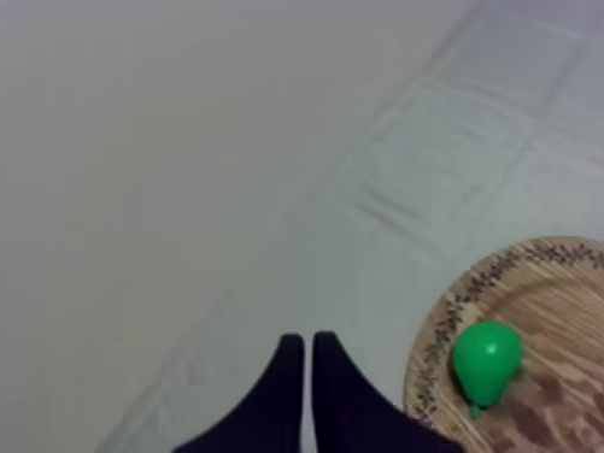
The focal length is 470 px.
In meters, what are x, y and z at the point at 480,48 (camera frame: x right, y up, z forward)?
(0.299, 0.298, 0.701)

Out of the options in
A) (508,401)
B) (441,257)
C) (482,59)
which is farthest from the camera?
(482,59)

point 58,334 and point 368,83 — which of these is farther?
point 368,83

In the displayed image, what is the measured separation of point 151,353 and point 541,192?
552 millimetres

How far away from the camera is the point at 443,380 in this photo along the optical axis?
47.7cm

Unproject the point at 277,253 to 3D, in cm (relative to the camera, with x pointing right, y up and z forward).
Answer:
(-3.3, -3.7, 64.3)

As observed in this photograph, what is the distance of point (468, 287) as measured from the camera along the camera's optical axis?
52.2 cm

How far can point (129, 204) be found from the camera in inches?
20.21

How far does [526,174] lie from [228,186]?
0.393 metres

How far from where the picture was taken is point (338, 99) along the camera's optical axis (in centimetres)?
64.7

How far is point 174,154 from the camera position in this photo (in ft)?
1.741

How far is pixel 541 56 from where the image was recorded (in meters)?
0.642

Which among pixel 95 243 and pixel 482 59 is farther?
pixel 482 59

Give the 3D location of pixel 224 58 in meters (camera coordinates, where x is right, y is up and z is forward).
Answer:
(-0.093, 0.204, 0.534)

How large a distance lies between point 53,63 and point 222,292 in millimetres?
366

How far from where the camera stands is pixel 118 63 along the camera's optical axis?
1.546 ft

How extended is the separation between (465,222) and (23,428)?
2.068 feet

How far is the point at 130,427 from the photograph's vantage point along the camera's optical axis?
1.883 feet

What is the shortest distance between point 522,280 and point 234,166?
0.380 m

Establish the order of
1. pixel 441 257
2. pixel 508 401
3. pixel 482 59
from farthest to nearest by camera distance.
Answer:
pixel 482 59 > pixel 441 257 > pixel 508 401

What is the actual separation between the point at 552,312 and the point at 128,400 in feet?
1.790

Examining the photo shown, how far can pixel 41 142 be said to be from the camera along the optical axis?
0.447m

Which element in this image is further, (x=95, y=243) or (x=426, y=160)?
(x=426, y=160)
